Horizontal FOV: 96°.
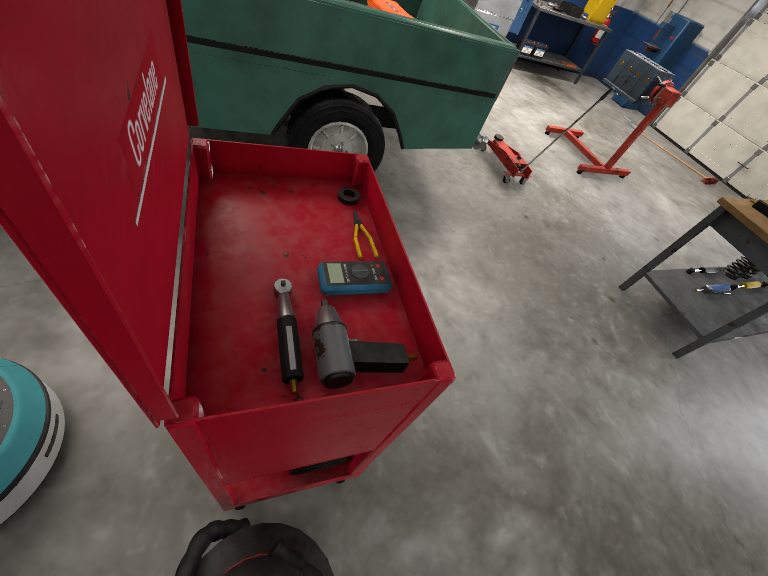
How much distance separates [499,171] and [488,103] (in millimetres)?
1295

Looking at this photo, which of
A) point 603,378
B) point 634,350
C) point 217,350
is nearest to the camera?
point 217,350

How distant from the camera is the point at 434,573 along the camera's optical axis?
4.308 feet

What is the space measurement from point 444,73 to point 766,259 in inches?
86.04

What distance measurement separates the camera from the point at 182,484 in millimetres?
1278

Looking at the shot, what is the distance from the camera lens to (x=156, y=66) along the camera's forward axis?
54.9cm

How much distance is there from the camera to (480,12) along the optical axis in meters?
5.004

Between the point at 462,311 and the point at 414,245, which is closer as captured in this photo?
the point at 462,311

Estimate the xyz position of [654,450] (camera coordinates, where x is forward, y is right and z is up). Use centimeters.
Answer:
(191.7, 149.9, -90.1)

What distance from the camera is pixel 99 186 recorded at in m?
0.309

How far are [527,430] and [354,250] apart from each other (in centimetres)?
146.3

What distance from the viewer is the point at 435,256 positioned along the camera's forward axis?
7.988 ft

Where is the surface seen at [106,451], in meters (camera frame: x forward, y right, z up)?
(1.279, -1.026, -0.605)

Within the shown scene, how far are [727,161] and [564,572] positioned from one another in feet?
21.100

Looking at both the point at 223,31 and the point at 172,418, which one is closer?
the point at 172,418

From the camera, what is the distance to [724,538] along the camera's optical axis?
67.21 inches

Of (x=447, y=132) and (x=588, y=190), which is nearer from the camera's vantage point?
(x=447, y=132)

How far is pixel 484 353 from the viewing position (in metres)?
2.021

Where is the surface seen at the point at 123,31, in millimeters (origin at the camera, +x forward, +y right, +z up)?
(398, -300, 295)

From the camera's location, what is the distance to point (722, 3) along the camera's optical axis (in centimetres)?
529.4

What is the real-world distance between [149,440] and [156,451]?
2.11 inches

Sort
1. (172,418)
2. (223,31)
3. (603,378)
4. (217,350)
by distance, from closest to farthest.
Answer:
1. (172,418)
2. (217,350)
3. (223,31)
4. (603,378)

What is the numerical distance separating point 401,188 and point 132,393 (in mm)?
2674
